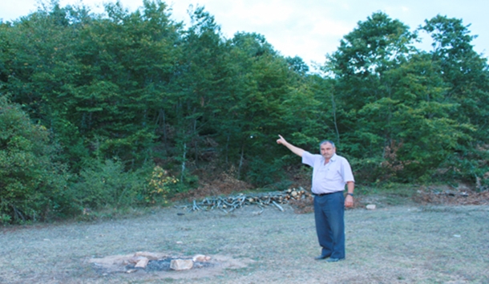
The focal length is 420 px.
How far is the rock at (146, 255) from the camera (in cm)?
637.9
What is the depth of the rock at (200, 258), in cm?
606.2
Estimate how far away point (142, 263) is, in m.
5.703
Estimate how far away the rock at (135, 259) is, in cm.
596.5
